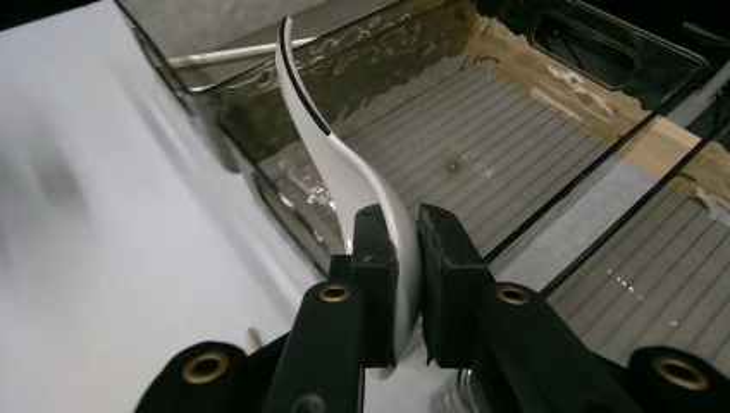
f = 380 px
Query: Please tell me whether the white curved plastic spoon seen at (345, 172) or the point at (391, 109) is farther from the camera.
[1] the point at (391, 109)
[2] the white curved plastic spoon seen at (345, 172)
Result: [1] the point at (391, 109)
Query: Which is nearer in depth, the point at (427, 140) or the point at (357, 314)?
[1] the point at (427, 140)
[2] the point at (357, 314)
Result: [2] the point at (357, 314)
Query: Which is the closer of the two, the point at (405, 124) or the point at (298, 258)?
[1] the point at (405, 124)
[2] the point at (298, 258)
Result: [2] the point at (298, 258)
Query: Guess how far the point at (627, 85) is from the lens.
[1] 27.0 cm
[2] 18.5 cm
Result: [1] 27.0 cm
Query: Let me know the depth of the point at (658, 95).
[1] 13.5 cm
[2] 7.1 cm
[3] 25.7 cm
Result: [3] 25.7 cm
